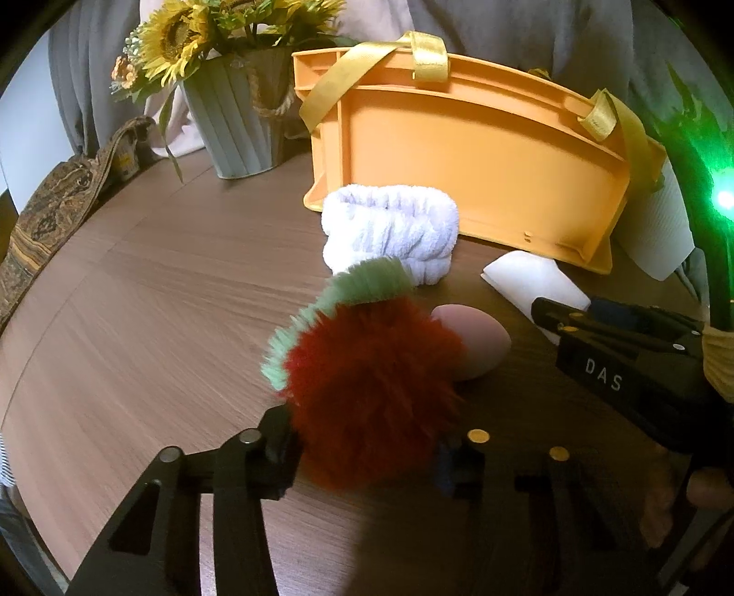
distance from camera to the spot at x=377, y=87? roughly 13.4 centimetres
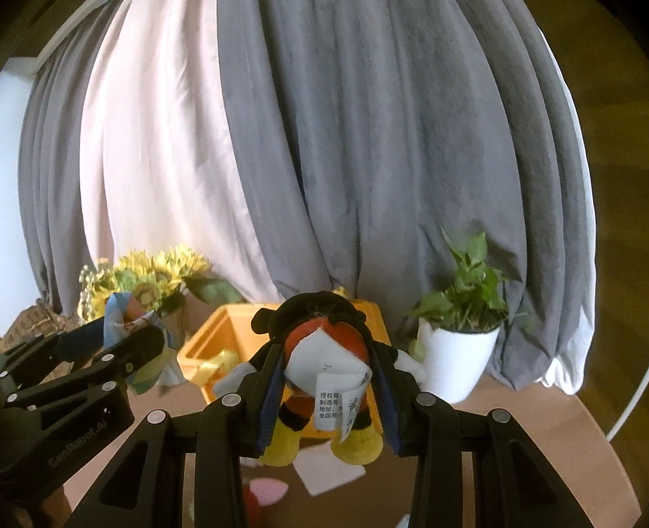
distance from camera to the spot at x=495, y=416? roughly 5.7 centimetres
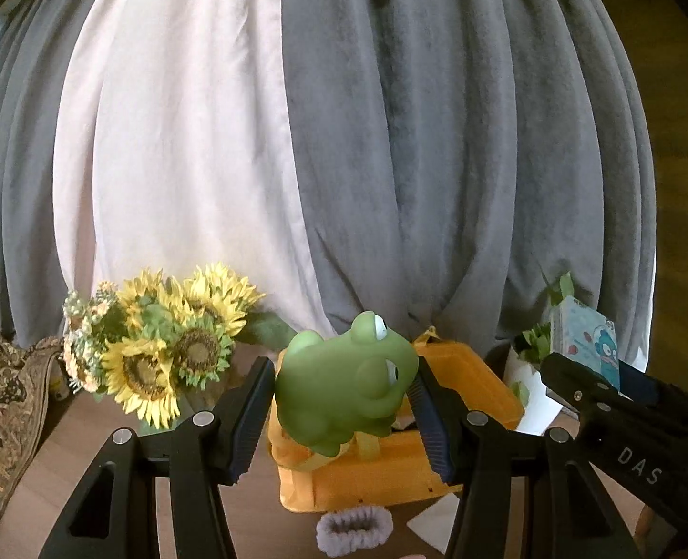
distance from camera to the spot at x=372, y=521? roughly 23.3 centimetres
